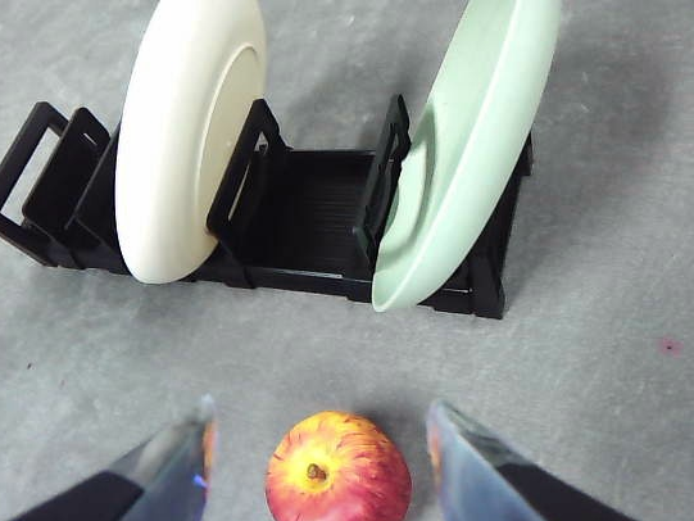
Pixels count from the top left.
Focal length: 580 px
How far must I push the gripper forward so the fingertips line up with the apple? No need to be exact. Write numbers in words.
eleven centimetres
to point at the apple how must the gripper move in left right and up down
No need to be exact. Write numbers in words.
right one centimetre / down ten centimetres
